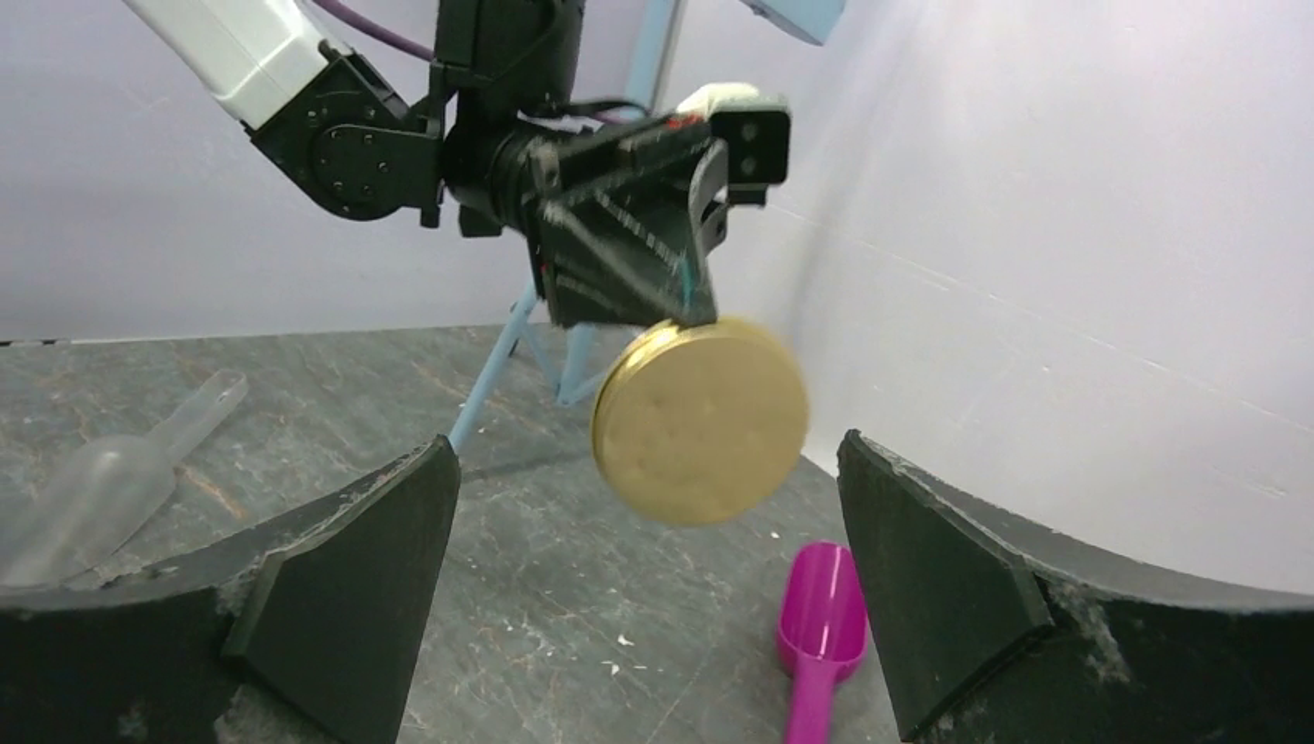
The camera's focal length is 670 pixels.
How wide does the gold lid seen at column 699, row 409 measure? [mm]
Roughly 81 mm
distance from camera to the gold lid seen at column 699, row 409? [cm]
Roughly 24.3 cm
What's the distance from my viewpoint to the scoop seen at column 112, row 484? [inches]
Roughly 16.7 in
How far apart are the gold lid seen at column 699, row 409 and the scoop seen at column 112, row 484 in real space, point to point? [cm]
Roughly 40.9 cm
